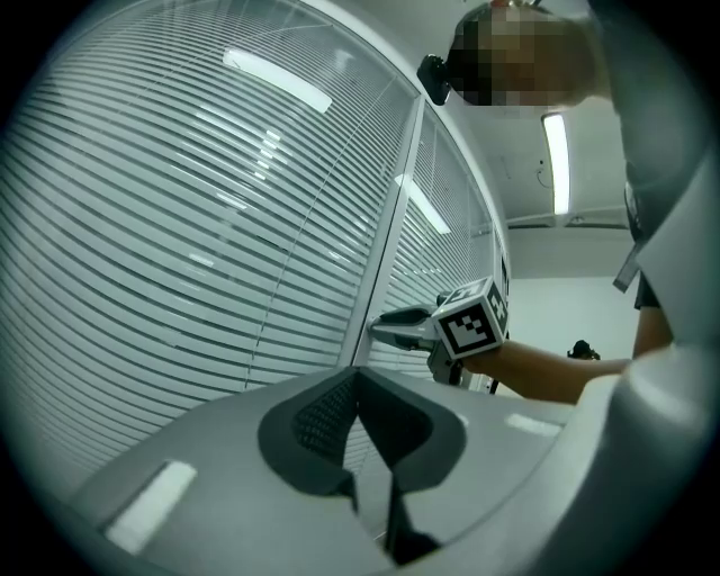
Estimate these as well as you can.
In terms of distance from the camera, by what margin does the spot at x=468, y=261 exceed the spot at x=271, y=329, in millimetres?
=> 486 mm
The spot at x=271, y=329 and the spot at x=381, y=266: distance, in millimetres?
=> 234 mm
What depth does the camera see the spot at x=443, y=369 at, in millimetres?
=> 199 mm
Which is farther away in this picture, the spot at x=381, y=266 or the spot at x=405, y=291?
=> The spot at x=405, y=291
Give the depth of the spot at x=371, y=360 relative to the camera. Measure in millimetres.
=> 355 mm
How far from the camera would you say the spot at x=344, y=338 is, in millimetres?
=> 313 mm
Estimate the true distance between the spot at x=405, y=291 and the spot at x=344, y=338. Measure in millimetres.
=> 199 mm
